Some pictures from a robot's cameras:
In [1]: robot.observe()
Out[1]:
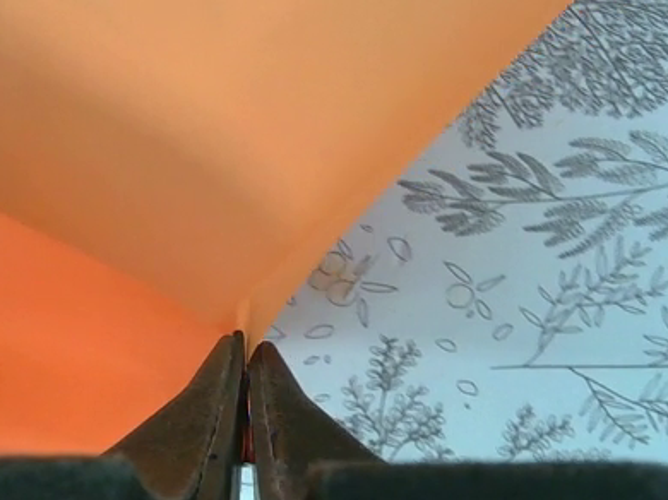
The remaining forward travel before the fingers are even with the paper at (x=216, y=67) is 9.9 cm.
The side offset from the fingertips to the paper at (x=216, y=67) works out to 1.0 cm left.
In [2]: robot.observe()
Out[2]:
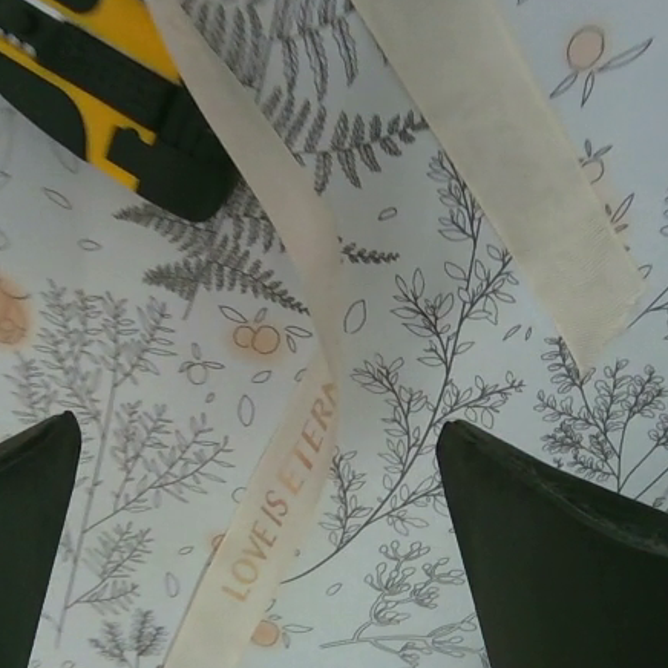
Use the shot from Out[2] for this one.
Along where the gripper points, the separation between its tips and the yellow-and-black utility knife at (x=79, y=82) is 5.6 cm.
